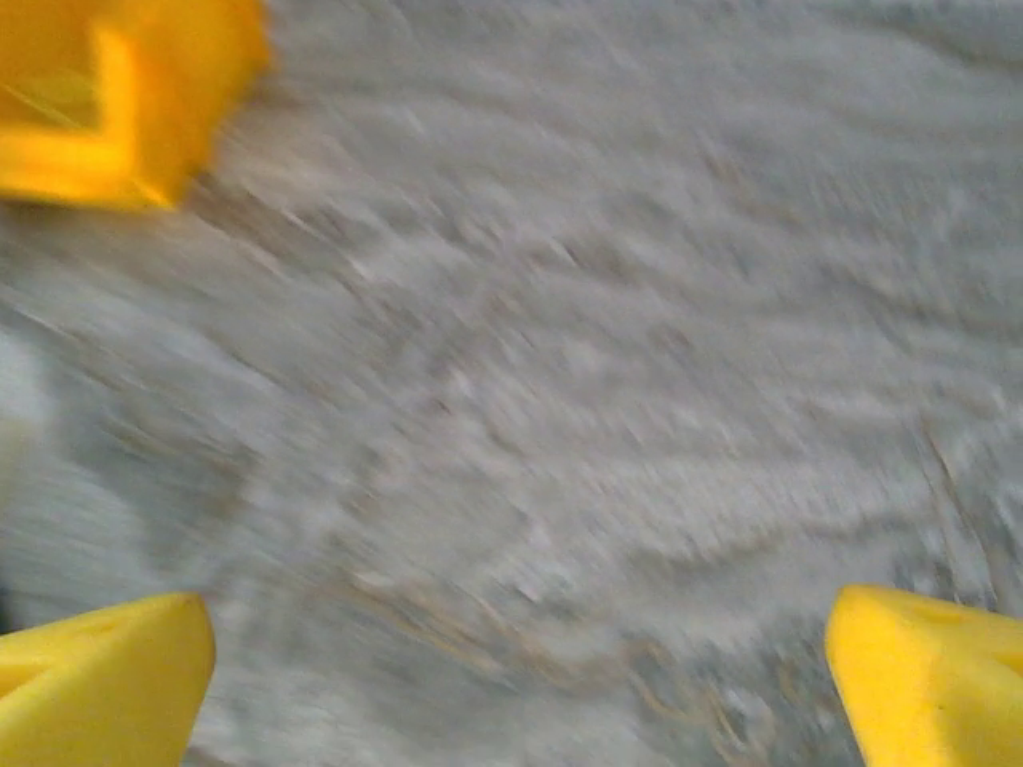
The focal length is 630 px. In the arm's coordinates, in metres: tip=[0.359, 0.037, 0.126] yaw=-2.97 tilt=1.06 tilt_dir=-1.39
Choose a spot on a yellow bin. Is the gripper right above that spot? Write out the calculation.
Yellow bin: pixel (119, 88)
Where the gripper would land: (530, 720)
Error right in the picture: about -0.162 m
Error up in the picture: about 0.224 m
Picture right, in the arm's axes = (cos(yaw), sin(yaw)) = (cos(-2.97), sin(-2.97)) = (-0.985, -0.171)
Picture up, in the arm's axes = (-sin(yaw), cos(yaw)) = (0.171, -0.985)
Move = error right * picture right + error up * picture up = -0.162 * (-0.985, -0.171) + 0.224 * (0.171, -0.985) = (0.198, -0.193) m
Target = tip + move = (0.359, 0.037) + (0.198, -0.193) = (0.557, -0.156) m
Length of the move = sqrt(0.198^2 + (-0.193)^2) = 0.277 m
Lined up (within 0.02 m)? 0.277 >= 0.02, so no
